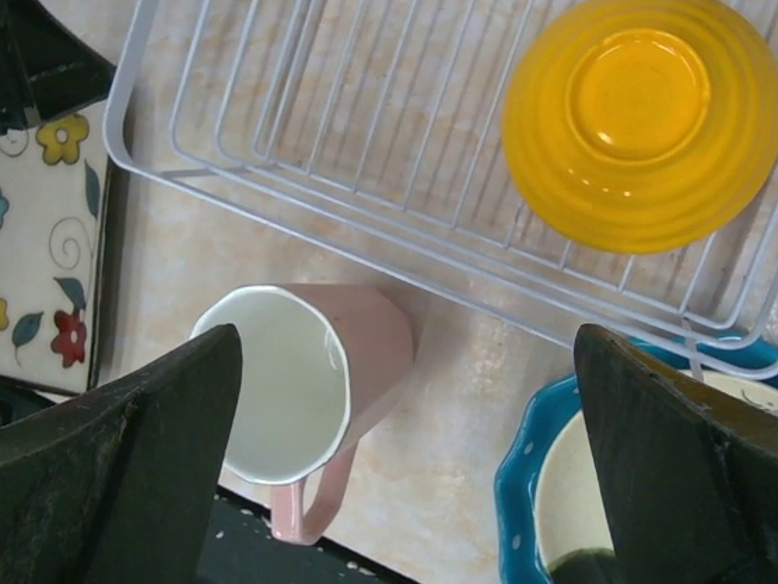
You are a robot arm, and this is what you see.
> Which side would I find the dish rack at (335, 27) on relative to my fingers, left or right?
left
> If the end effector travels 25 centimeters straight along where it's pointed, does it stop short of the yellow-orange bowl at (644, 111)?
no
> Sideways move to line up with the yellow-orange bowl at (644, 111), please. Give it in cm.
right: 9.2 centimeters
> Along the approach vector, what's the offset from the TCP to the dish rack at (335, 27) in cm?
25.8 centimeters
